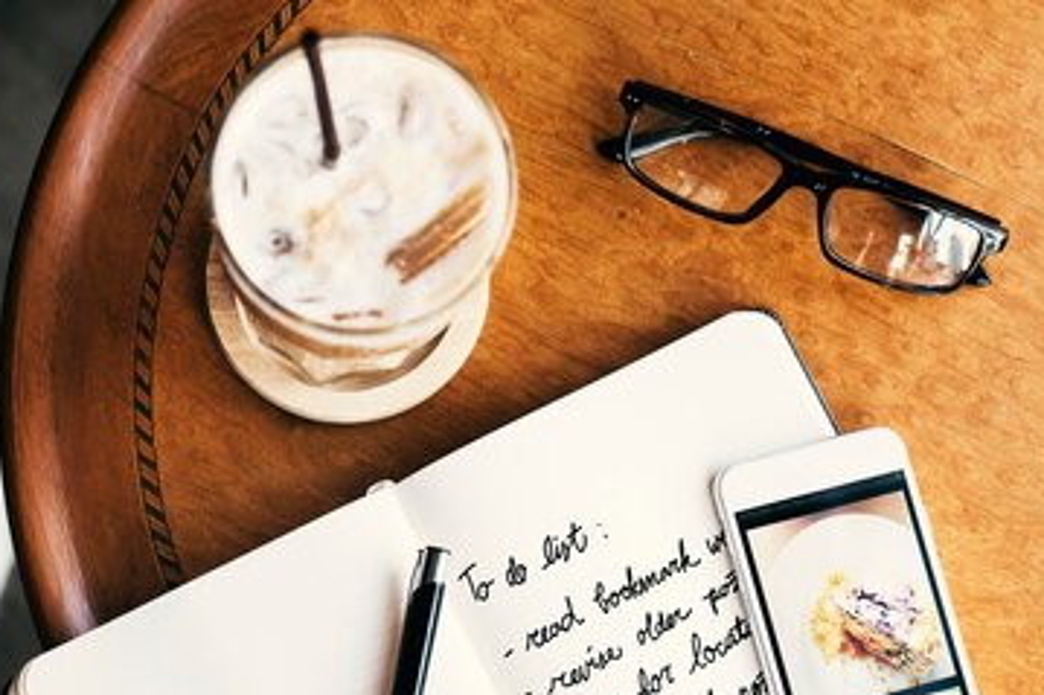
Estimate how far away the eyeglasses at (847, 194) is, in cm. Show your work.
Opposite edges: (606, 138), (987, 284)
Actual size ≈ 20.3 cm
Size in pixels = √((987 − 606)² + (284 − 138)²) = 408 px
Focal length ≈ 1480 px
Depth = focal length × actual size / size in pixels = 1480 × 20.3 / 408 = 73.6 cm
